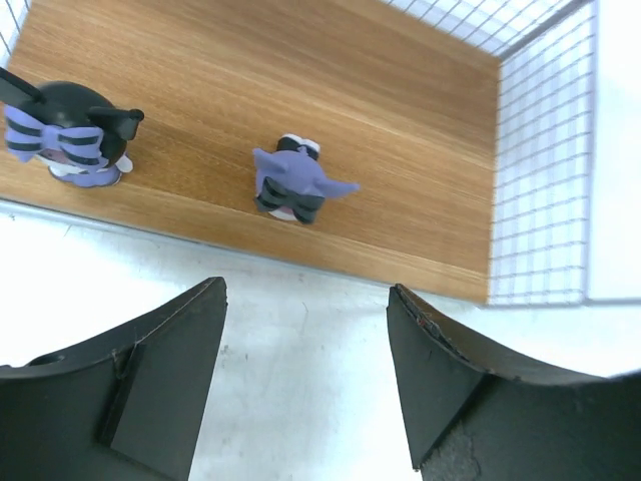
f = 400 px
Prompt: If this image were rotated 180 degrees, which side of the gripper would the purple bow be on, left or right?
Response: right

Prompt: Would a robot that believes the purple bow is further right than the dark blue-purple figurine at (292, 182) in this view be mistaken?
Response: yes

